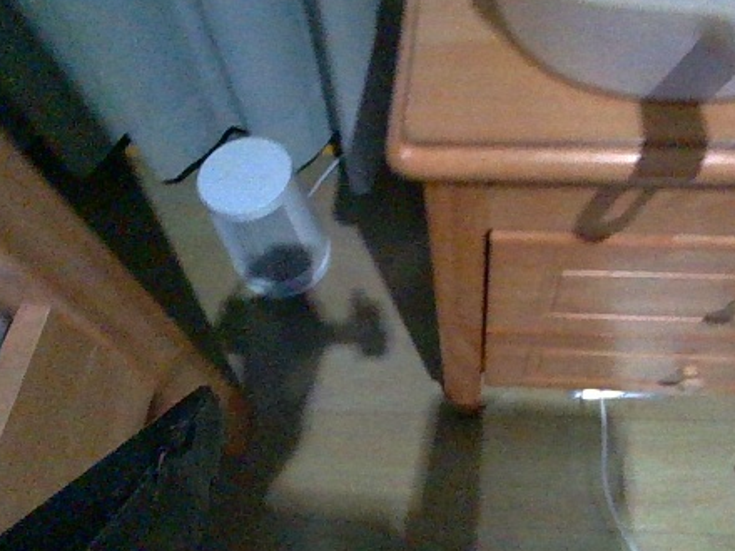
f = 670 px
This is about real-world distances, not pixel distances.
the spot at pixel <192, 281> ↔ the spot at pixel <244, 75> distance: 287 mm.
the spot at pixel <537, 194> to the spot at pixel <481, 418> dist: 439 mm.
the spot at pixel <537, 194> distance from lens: 377 mm.
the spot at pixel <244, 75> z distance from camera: 824 mm.
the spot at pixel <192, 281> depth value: 932 mm.
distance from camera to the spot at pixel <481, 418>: 761 mm.
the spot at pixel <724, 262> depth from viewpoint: 413 mm.
